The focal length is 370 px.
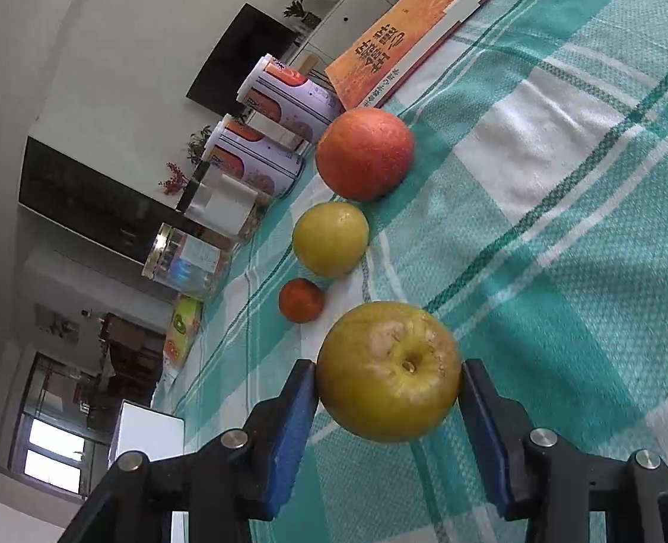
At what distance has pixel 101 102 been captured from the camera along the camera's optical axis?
2.43 m

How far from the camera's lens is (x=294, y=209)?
0.40m

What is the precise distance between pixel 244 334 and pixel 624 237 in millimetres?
353

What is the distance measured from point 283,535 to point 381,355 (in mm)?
187

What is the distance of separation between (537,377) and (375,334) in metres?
0.06

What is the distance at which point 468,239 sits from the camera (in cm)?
16.7

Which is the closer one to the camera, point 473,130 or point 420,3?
point 473,130

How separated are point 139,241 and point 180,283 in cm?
321.7

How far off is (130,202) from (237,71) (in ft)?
4.96

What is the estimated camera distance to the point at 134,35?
213.9 cm

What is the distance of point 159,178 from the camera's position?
293.6cm

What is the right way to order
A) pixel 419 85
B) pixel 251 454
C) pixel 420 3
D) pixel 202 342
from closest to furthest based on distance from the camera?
pixel 251 454 → pixel 419 85 → pixel 420 3 → pixel 202 342

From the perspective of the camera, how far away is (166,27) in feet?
7.01

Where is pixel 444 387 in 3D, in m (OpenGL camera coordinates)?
(0.031, -0.034, -0.098)

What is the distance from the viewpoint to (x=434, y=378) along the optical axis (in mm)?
98

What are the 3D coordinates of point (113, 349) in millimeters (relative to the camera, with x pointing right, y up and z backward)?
(-2714, -913, -3796)

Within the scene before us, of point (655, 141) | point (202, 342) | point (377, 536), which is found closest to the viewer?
point (655, 141)

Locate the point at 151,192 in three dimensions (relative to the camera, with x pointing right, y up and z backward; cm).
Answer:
(-165.9, 69.6, -294.8)

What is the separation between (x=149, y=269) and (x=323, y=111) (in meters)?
0.35

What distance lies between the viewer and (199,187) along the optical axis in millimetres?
463

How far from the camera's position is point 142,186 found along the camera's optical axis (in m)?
2.92

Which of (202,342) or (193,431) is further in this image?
(202,342)

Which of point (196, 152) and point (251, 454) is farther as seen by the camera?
point (196, 152)
